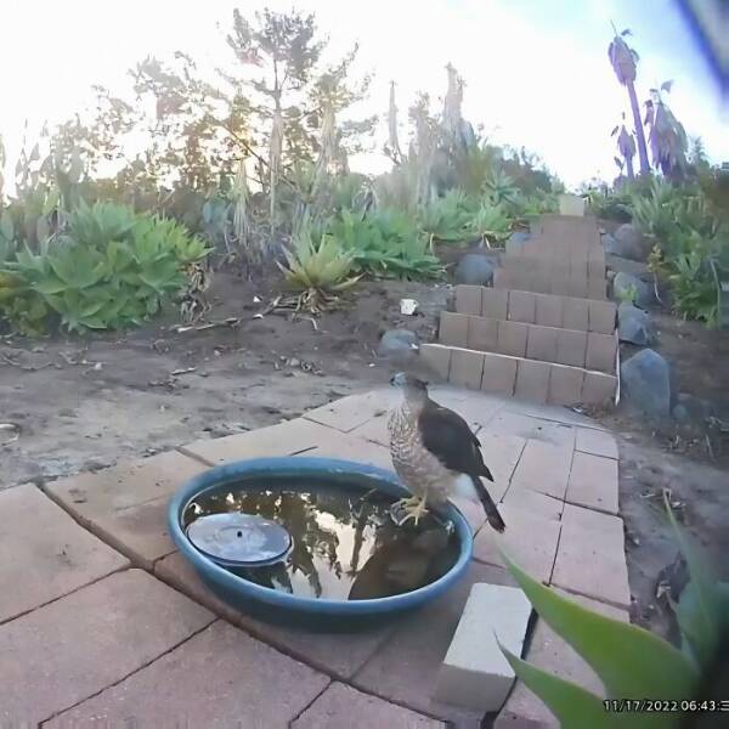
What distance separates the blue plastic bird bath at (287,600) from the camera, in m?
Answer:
around 1.273 m
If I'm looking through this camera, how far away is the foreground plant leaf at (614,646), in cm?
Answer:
around 85.5 cm
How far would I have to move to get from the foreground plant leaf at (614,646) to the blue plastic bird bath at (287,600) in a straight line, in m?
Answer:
around 0.553 m
